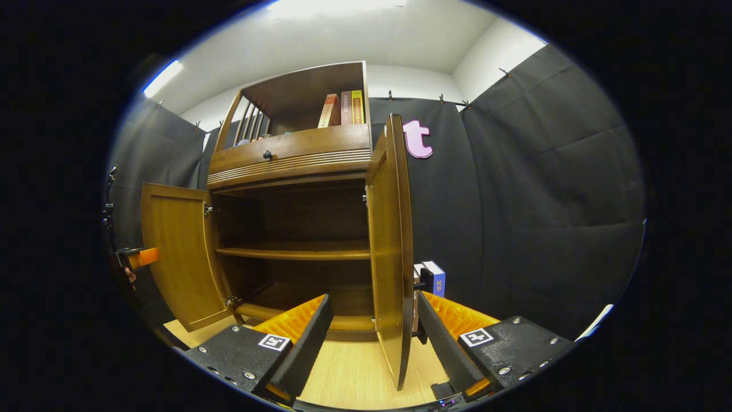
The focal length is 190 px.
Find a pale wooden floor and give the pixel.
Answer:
(349, 375)

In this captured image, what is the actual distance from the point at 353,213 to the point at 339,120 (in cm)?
45.5

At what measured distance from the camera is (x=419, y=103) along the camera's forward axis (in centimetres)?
102.2

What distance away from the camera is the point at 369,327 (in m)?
0.464

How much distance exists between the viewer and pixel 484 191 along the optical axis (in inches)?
36.58

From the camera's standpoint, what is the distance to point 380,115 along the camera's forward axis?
1013 mm

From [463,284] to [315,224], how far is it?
0.922 metres

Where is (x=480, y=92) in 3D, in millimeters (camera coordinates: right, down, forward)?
(1056, -1248, 1121)

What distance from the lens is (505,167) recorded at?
30.15 inches

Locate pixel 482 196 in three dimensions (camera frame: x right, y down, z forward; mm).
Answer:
(694, -95, 947)

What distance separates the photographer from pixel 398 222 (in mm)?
170

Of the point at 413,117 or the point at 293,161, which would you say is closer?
the point at 293,161

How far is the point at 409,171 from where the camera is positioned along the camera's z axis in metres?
0.988

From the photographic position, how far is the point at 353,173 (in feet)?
1.492

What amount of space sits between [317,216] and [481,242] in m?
0.921

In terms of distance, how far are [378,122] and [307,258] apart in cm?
96.5

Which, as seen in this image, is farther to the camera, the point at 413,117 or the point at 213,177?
the point at 413,117
